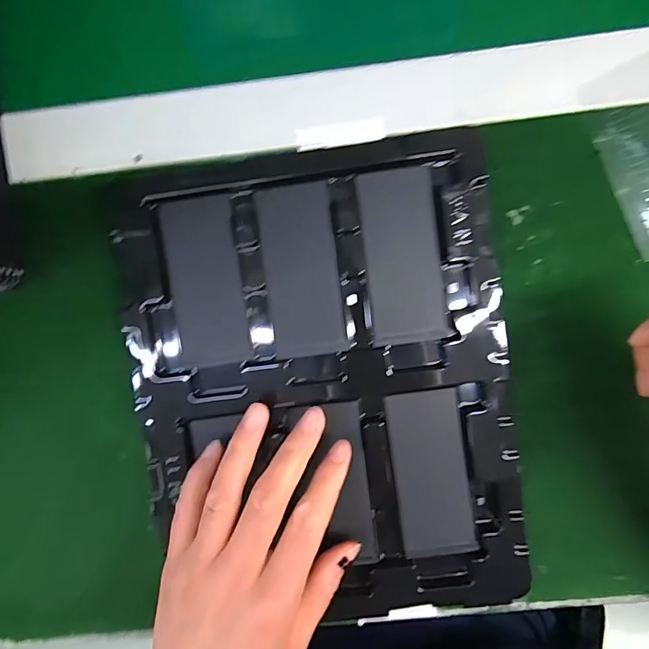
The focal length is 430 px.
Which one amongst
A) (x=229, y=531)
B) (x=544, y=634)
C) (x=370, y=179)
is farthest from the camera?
(x=544, y=634)

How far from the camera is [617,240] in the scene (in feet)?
0.83

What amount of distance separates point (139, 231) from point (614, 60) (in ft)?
0.95

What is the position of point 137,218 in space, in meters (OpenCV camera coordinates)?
(-0.110, -0.062, 0.254)

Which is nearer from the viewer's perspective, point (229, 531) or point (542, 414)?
point (229, 531)

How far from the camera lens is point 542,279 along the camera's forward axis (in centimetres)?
25.6

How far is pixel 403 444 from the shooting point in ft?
0.84

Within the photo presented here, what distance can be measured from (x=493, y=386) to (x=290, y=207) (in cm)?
15.7

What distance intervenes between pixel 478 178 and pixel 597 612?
365 mm

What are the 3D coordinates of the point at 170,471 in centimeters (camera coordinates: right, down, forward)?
(-9.2, 8.7, 25.8)

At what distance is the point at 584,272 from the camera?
25.2 centimetres

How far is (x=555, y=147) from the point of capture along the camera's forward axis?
0.826 ft

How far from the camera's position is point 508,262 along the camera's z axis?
0.26 meters

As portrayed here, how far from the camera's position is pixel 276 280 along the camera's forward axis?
25.5 cm

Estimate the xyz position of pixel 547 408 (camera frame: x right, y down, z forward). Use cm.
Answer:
(13.5, 5.1, 26.2)

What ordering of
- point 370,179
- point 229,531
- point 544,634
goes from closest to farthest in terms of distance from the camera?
1. point 229,531
2. point 370,179
3. point 544,634

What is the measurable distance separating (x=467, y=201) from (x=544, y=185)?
0.05 metres

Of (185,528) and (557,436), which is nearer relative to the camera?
(185,528)

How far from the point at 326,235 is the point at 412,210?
5.1 centimetres

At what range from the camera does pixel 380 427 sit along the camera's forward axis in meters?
0.26

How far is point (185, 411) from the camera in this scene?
258mm

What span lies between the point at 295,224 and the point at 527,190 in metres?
0.14
